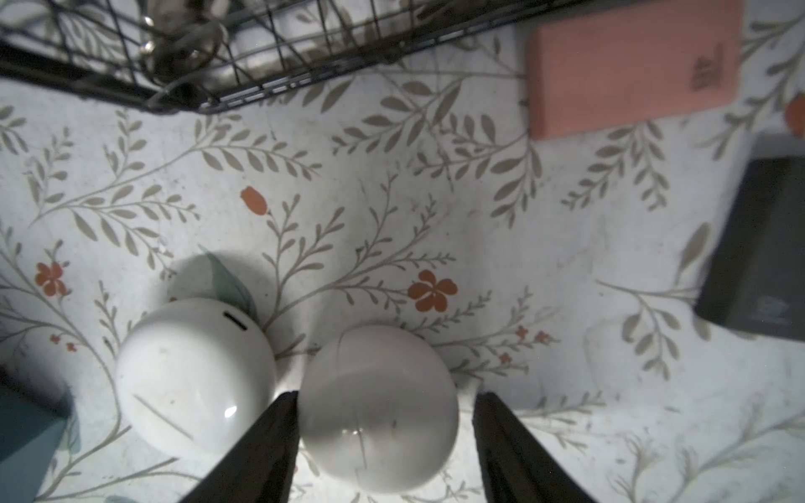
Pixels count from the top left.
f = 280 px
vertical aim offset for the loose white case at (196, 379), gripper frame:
up 19 mm
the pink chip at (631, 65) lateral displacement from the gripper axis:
right 57 mm
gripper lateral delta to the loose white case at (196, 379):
left 57 mm
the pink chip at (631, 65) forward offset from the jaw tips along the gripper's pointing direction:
16 mm
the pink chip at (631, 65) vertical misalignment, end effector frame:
up 94 mm
